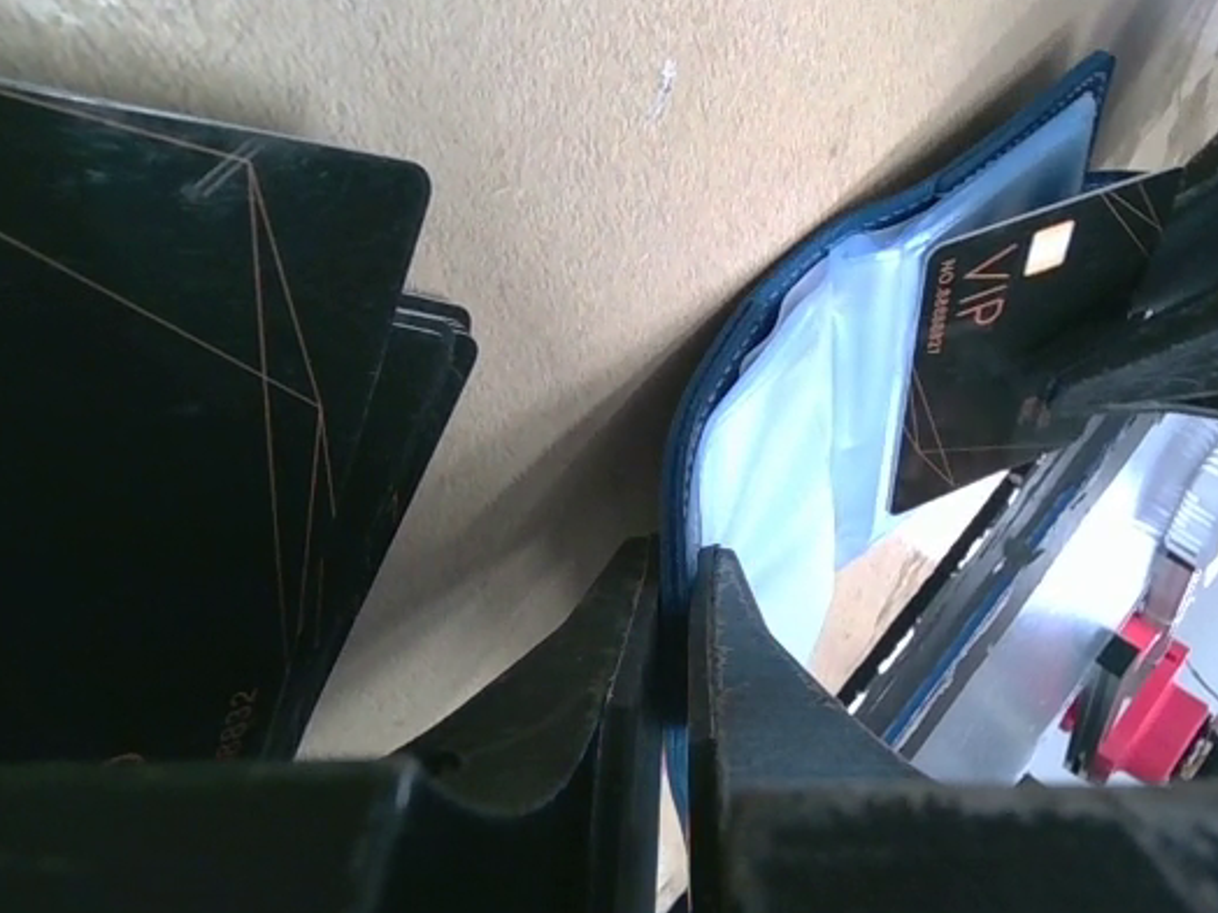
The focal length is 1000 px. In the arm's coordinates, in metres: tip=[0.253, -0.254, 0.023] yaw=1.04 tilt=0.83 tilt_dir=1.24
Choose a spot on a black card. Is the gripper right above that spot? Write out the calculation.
Black card: pixel (1028, 275)
Going straight down, the gripper lands at: (602, 505)
Error right in the image ≈ 0.087 m
Error up in the image ≈ 0.012 m
Image right, in the arm's axes = (cos(yaw), sin(yaw)) = (cos(1.04), sin(1.04)) = (0.506, 0.862)
Image up, in the arm's axes = (-sin(yaw), cos(yaw)) = (-0.862, 0.506)
Move = error right × image right + error up × image up = 0.087 × (0.506, 0.862) + 0.012 × (-0.862, 0.506) = (0.034, 0.081) m
New position = tip + move = (0.253, -0.254) + (0.034, 0.081) = (0.287, -0.173) m
Distance to move = √(0.034² + 0.081²) = 0.088 m
Lined up (within 0.02 m)? 0.088 ≥ 0.02, so no
